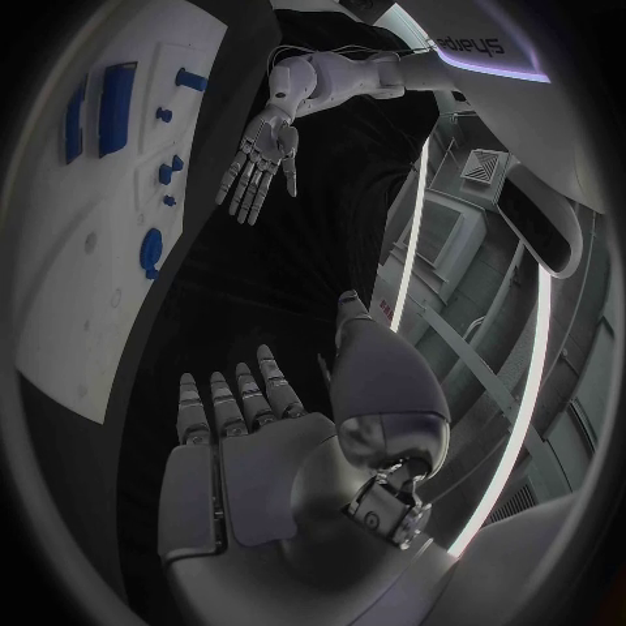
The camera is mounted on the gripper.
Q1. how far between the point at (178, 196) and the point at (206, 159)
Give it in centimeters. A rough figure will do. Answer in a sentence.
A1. It's about 14 cm.

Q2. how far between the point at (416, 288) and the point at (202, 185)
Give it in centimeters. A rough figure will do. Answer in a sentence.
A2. It's about 247 cm.

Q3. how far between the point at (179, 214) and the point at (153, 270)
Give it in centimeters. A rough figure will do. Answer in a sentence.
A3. It's about 13 cm.

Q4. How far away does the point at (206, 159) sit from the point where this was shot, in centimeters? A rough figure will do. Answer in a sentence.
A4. The depth is 33 cm.

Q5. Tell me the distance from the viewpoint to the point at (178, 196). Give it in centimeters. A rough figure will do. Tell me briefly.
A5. Approximately 26 cm.

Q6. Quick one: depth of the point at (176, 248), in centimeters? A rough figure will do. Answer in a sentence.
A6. The depth is 36 cm.

